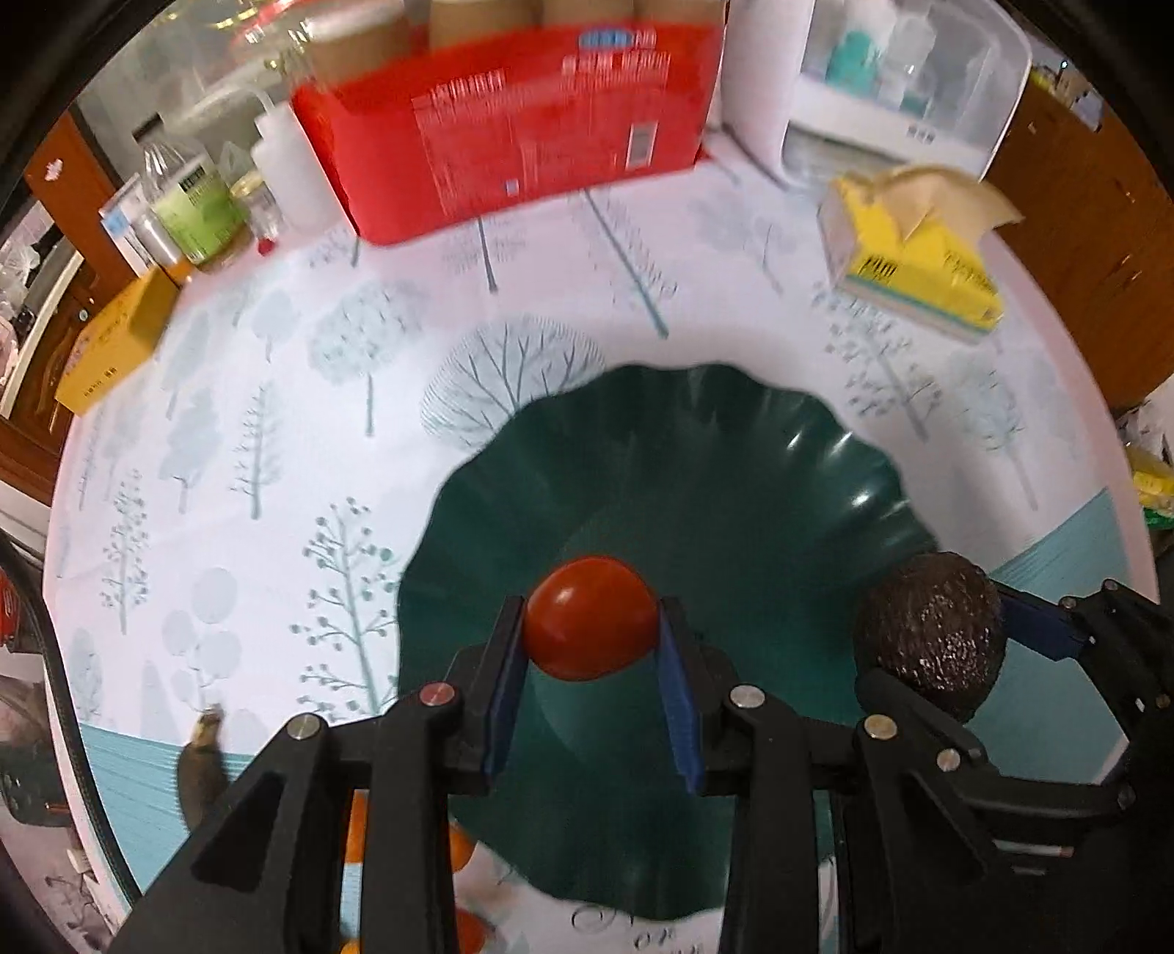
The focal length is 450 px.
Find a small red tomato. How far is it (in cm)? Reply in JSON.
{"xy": [588, 621], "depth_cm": 10.2}
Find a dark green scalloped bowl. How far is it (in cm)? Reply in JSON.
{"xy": [731, 488], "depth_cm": 19.8}
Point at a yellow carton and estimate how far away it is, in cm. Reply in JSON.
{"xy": [902, 233], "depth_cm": 20.0}
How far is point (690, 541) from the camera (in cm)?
19.2
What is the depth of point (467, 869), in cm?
14.9
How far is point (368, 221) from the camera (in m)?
0.248
